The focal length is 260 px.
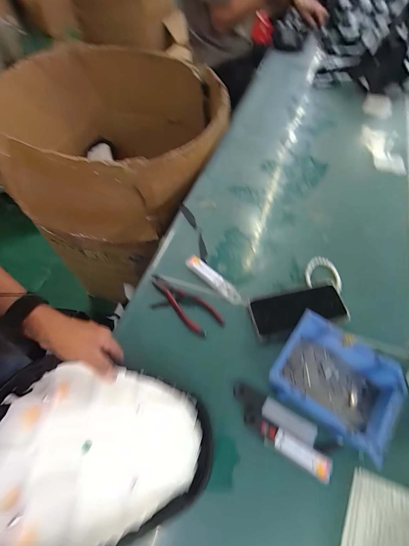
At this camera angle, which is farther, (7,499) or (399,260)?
(399,260)

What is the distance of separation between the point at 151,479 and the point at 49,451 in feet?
0.424

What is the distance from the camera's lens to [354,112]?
0.795m

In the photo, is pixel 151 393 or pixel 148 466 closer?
pixel 148 466

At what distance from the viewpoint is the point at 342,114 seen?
2.574 feet

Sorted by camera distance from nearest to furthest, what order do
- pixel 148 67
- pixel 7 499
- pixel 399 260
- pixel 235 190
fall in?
pixel 7 499, pixel 399 260, pixel 235 190, pixel 148 67

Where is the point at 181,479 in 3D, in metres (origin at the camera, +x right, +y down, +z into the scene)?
(-0.026, 0.239, 0.302)

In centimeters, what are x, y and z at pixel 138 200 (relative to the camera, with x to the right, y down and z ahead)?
(-17.0, -18.9, 69.8)

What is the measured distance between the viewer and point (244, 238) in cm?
56.9

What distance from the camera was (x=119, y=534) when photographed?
0.263 m

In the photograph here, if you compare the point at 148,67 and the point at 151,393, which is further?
the point at 148,67

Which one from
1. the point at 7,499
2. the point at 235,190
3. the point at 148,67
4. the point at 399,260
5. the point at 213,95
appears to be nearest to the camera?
the point at 7,499

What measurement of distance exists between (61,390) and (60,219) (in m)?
0.569

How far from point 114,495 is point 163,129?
120.3 centimetres

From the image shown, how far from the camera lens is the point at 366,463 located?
1.178 ft

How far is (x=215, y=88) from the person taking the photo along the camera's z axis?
0.811 meters

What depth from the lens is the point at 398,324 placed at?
459 millimetres

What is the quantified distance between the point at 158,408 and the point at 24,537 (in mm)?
169

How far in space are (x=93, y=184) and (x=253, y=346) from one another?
0.548 metres

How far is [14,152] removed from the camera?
698 millimetres

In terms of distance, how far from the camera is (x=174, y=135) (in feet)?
3.707

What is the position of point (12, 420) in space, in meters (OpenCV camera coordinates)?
(-0.241, 0.185, 0.338)

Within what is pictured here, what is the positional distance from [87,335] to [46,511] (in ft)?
0.606
